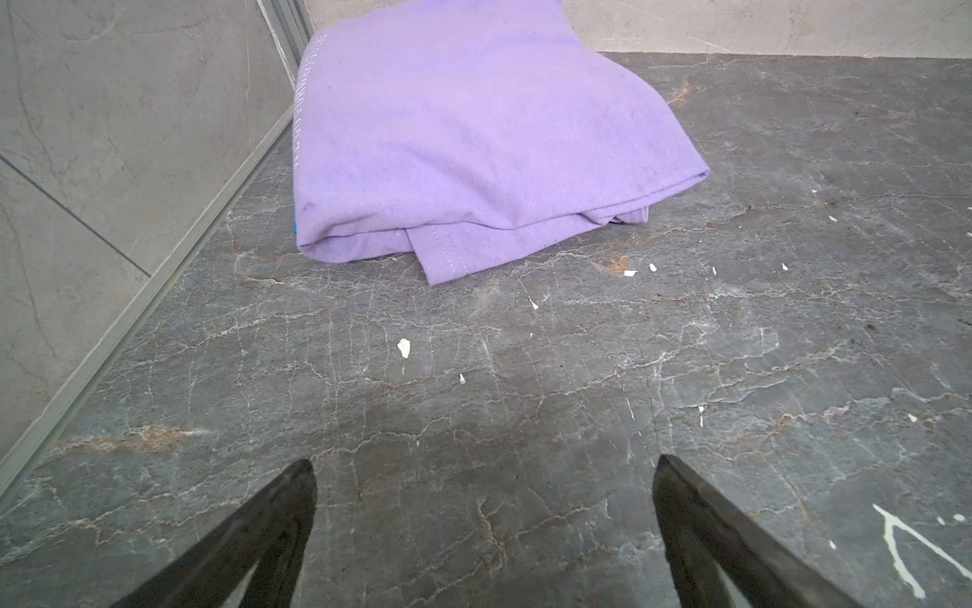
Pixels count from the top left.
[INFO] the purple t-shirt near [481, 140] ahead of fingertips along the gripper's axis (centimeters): 15
